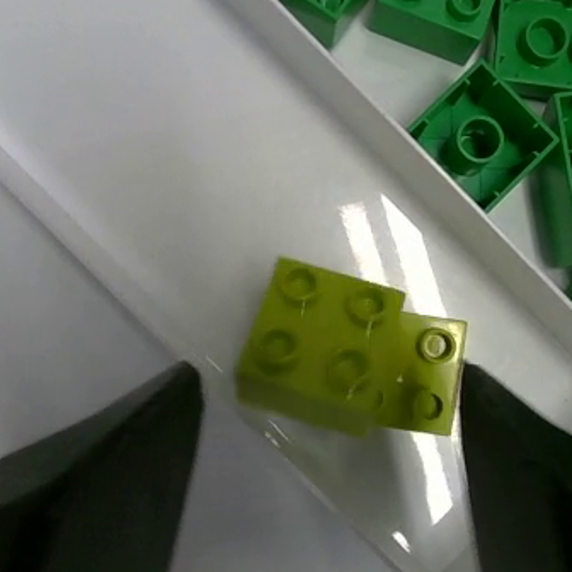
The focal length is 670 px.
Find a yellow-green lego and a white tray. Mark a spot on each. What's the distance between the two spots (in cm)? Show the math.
Yellow-green lego: at (421, 400), depth ≈ 17.7 cm
White tray: at (183, 137), depth ≈ 19.5 cm
Gap in the image plane ≈ 10.1 cm
Depth gap = 19.5 - 17.7 = 1.8 cm
Total distance = sqrt(gap in the image plane^2 + depth gap^2) = sqrt(10.1^2 + 1.8^2) = 10.3 cm
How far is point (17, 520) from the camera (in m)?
0.071
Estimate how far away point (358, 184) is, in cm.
19.9
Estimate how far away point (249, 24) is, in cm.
19.6
